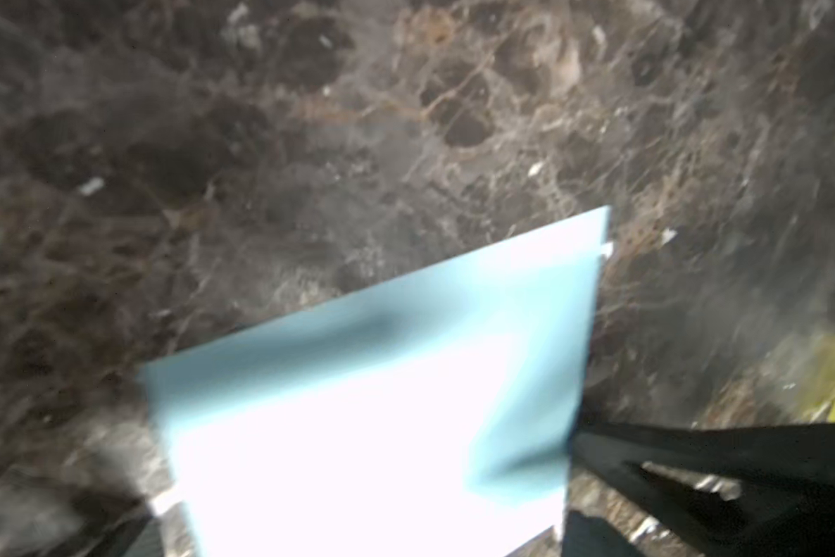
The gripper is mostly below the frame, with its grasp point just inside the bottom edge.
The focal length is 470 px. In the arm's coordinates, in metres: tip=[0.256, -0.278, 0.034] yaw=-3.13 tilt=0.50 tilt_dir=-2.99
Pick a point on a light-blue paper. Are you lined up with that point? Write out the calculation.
Light-blue paper: pixel (363, 430)
Where the gripper would land: (317, 466)
Gap right in the picture ≈ 0.012 m
Gap up in the picture ≈ 0.005 m
Picture right, in the arm's axes = (cos(yaw), sin(yaw)) = (cos(-3.13), sin(-3.13)) = (-1.000, -0.012)
Picture up, in the arm's axes = (-sin(yaw), cos(yaw)) = (0.012, -1.000)
Move = gap right · picture right + gap up · picture up = 0.012 · (-1.000, -0.012) + 0.005 · (0.012, -1.000) = (-0.012, -0.005) m
New position = tip + move = (0.256, -0.278) + (-0.012, -0.005) = (0.244, -0.283) m
Length of the move = √((-0.012)² + (-0.005)²) = 0.013 m
Lined up (within 0.02 m)? 0.013 < 0.02, so yes
